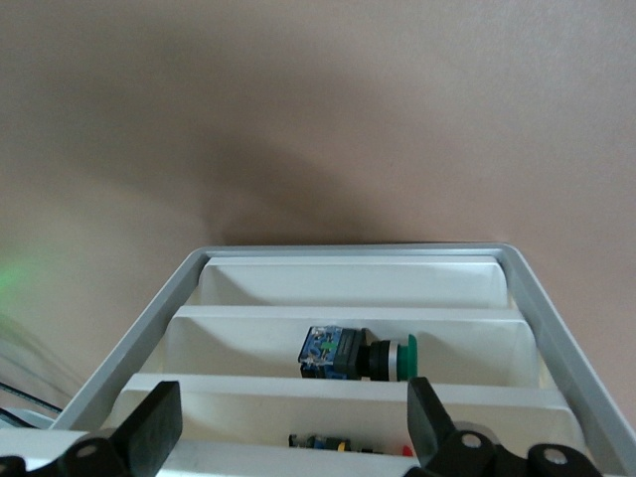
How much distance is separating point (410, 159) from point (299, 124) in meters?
0.090

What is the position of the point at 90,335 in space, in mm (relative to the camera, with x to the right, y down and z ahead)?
(-283, 114, 469)

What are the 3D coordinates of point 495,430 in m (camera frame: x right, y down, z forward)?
(0.094, 0.102, 0.207)

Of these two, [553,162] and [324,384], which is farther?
[553,162]

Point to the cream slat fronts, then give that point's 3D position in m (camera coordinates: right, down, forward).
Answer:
(298,413), at (-0.013, 0.101, 0.228)

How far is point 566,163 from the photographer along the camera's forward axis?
0.909ft

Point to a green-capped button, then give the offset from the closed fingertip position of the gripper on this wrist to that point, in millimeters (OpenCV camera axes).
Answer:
(363, 355), offset (39, 14, 97)

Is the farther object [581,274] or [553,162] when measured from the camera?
[581,274]

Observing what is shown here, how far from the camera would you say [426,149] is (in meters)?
0.290

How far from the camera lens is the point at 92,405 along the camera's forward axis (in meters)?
0.215

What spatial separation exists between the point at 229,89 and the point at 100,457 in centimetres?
25.8

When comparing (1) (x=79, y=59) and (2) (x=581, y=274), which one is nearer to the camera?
(1) (x=79, y=59)

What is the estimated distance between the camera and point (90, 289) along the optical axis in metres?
0.428

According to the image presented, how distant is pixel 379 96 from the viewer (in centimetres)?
27.7

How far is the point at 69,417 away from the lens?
0.670 ft

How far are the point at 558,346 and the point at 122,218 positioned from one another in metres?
0.371

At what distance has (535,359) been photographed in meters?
0.240

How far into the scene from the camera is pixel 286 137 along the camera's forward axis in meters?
0.303

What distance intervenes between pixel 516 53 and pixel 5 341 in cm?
65.2
